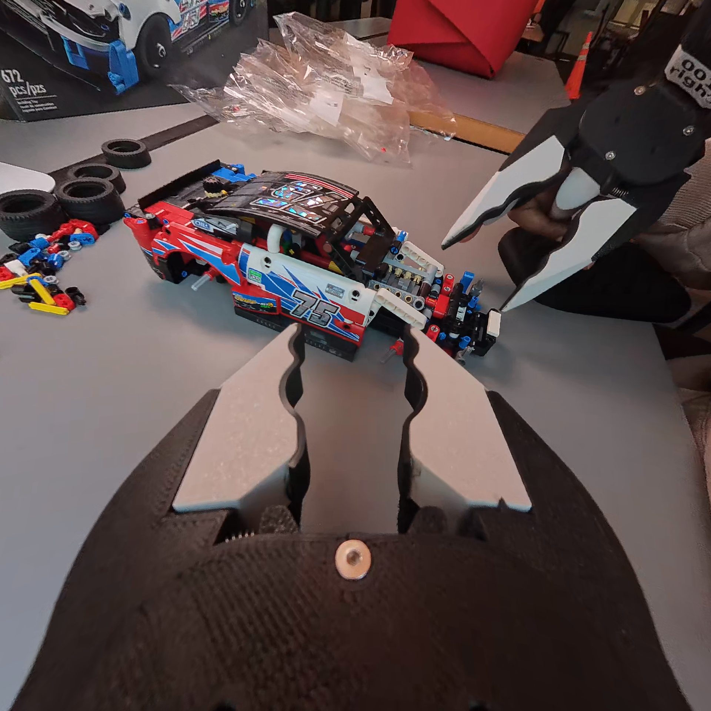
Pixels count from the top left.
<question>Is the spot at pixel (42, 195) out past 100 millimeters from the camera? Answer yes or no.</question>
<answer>Yes</answer>
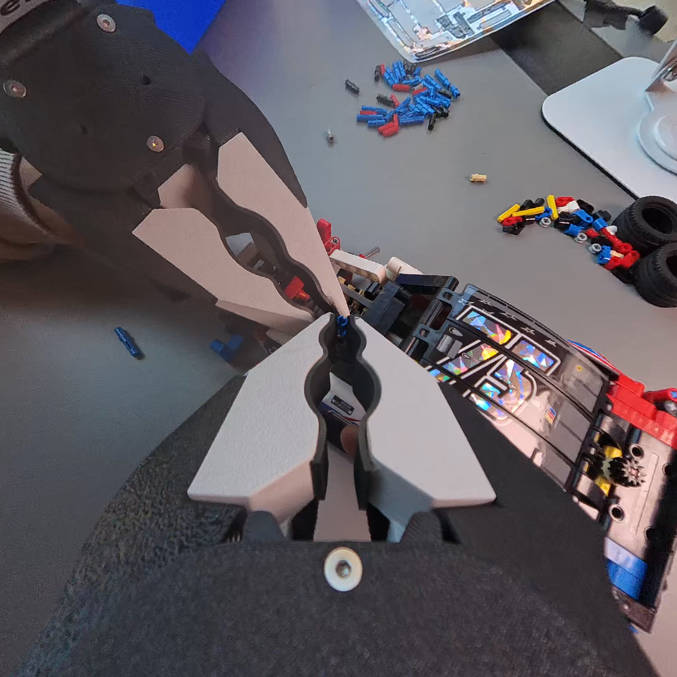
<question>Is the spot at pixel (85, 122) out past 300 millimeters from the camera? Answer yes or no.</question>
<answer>No</answer>
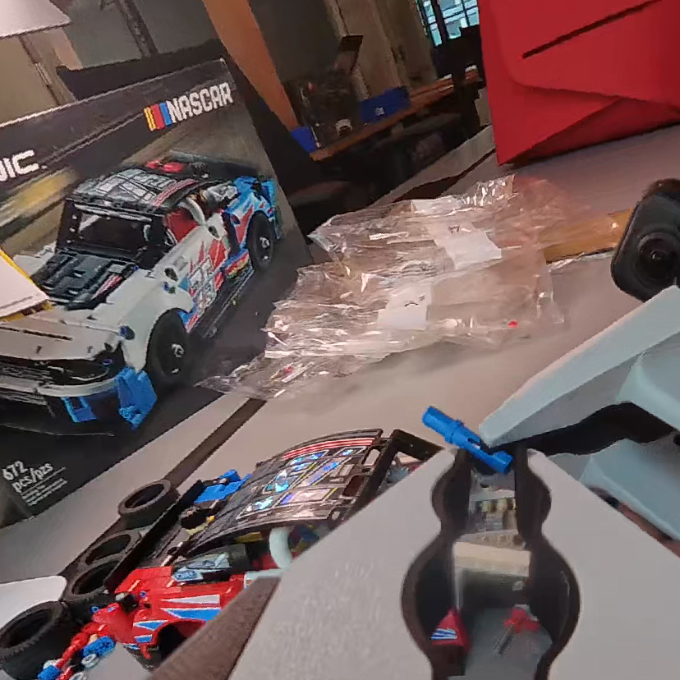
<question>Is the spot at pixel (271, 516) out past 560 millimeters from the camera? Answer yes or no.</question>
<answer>No</answer>
